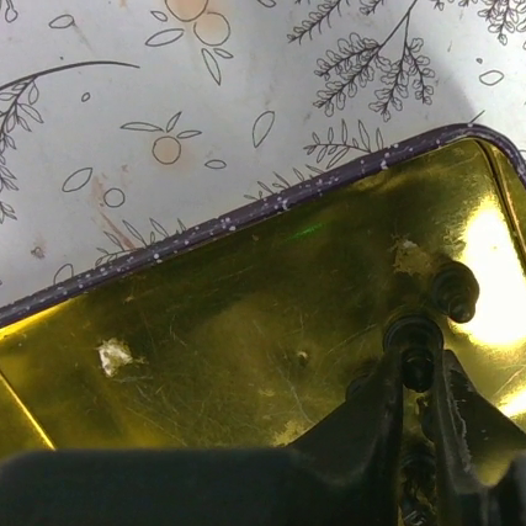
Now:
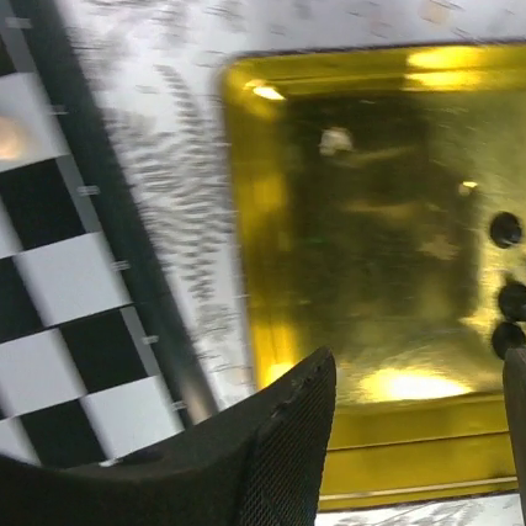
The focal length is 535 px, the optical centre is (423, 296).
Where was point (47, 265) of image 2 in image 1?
out of view
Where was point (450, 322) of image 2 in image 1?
hidden
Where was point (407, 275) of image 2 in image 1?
hidden
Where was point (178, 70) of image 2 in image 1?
out of view
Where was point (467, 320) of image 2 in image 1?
hidden
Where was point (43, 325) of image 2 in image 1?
out of view
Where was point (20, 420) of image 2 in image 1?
out of view
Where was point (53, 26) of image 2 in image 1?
out of view
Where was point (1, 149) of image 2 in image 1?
out of view
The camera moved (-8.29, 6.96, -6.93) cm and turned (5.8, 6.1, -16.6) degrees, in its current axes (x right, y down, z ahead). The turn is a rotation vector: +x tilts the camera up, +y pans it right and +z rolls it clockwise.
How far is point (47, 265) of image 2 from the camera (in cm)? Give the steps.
Same point in image 1: out of view, so can't triangulate
Estimated depth ≈ 21.5 cm
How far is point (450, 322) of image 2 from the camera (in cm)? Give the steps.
Same point in image 1: hidden, so can't triangulate
Estimated depth ≈ 24.8 cm
